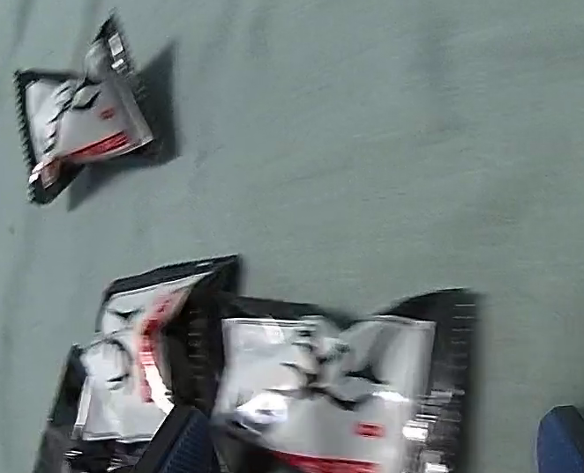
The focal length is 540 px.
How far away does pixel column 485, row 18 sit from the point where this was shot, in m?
around 0.137 meters
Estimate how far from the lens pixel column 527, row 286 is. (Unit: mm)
around 120 millimeters
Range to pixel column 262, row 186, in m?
around 0.163 meters
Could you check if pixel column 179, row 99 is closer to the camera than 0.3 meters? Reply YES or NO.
YES
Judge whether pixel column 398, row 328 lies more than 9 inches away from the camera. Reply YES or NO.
NO
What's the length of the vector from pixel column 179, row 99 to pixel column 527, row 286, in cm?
around 13.1 centimeters
